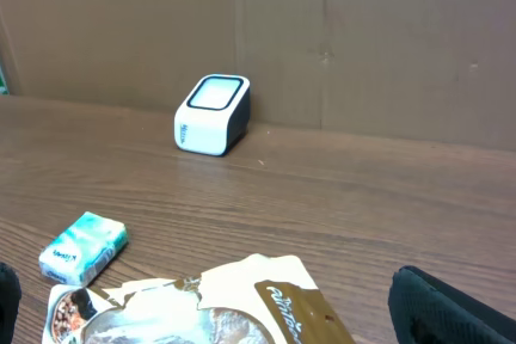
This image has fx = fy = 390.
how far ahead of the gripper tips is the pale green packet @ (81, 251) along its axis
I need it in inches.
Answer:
Roughly 8.3 inches ahead of the tips.
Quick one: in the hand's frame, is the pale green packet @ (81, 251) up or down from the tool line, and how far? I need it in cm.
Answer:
Move the gripper 17.0 centimeters down.
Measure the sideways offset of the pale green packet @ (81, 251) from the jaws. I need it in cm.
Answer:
My estimate is 11.7 centimeters left.
